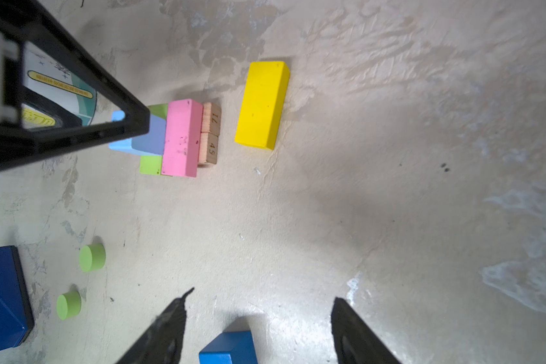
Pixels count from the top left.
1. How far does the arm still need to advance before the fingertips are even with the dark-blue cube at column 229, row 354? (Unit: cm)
2.6 centimeters.
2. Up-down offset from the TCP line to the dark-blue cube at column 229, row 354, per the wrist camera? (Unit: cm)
7.6 centimeters down.
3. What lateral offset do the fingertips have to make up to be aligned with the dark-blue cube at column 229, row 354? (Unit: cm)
1.9 centimeters to the left.
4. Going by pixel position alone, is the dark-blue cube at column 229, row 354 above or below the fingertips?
Below.
